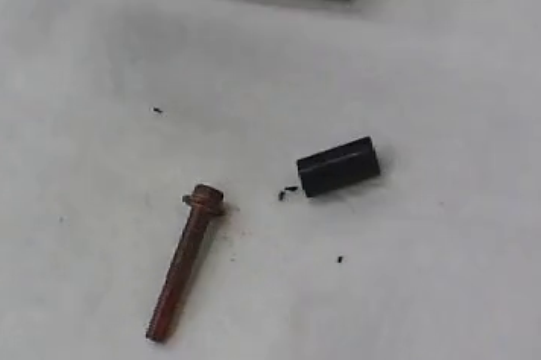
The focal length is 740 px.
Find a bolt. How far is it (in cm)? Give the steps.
Pixel: (204, 201)
Opposite edges: (165, 341), (207, 187)
Size in the image = √((207 - 165)² + (341 - 187)²) = 160 px
Physical size ≈ 7.3 cm
Distance = focal length · physical size / size in the image = 740 · 7.3 / 160 = 33.8 cm
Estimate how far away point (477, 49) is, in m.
0.33
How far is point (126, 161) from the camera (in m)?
0.37
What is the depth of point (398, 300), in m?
0.31
